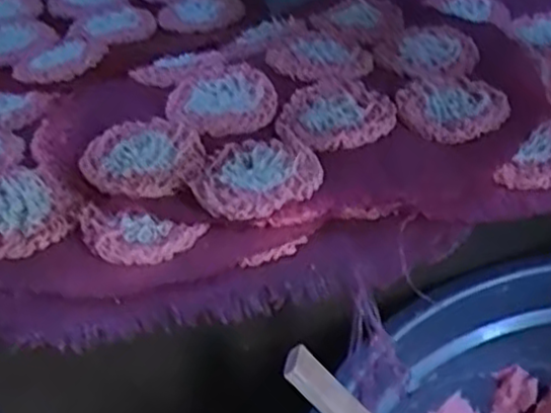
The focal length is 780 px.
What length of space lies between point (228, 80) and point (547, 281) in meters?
0.264

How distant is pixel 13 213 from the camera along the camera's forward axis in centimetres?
48.1

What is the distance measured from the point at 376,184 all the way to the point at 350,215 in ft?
0.082

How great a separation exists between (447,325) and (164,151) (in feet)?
0.717

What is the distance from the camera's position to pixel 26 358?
1.393 feet

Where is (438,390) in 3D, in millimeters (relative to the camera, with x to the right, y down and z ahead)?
(111, 126, 531)

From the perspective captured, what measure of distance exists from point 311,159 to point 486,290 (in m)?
0.150

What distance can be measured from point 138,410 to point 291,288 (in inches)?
5.41

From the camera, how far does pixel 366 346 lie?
45.6 centimetres

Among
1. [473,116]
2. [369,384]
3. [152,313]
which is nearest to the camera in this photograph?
[152,313]

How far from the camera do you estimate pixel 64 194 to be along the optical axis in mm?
492

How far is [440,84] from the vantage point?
0.559m

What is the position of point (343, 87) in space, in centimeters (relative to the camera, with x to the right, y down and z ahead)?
(4.8, -8.3, 54.4)

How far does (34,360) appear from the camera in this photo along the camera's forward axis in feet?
1.400

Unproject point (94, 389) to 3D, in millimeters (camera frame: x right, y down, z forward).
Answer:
(-106, 107, 453)

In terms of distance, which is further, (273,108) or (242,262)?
(273,108)

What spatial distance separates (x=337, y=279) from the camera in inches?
17.15

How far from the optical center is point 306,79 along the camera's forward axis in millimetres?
555

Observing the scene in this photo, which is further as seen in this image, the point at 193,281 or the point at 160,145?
the point at 160,145

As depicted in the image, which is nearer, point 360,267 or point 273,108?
point 360,267

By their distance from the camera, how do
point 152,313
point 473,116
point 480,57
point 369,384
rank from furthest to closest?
1. point 480,57
2. point 473,116
3. point 369,384
4. point 152,313

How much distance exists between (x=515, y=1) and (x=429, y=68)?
0.470 feet

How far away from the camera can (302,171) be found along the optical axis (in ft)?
1.553
